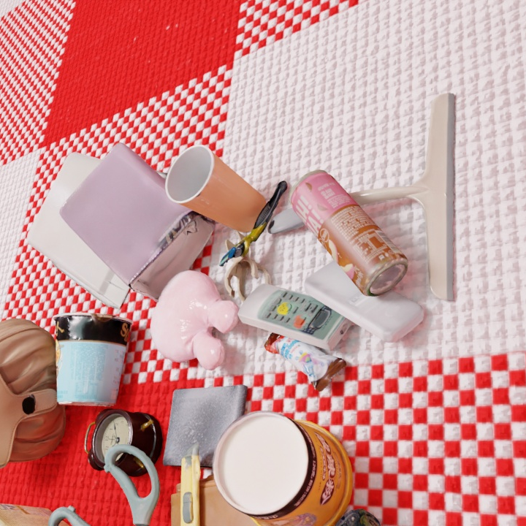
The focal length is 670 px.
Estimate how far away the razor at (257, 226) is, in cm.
84.2
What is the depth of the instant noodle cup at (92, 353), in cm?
92.7
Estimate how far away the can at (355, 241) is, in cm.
71.2
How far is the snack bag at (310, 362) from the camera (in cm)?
74.5
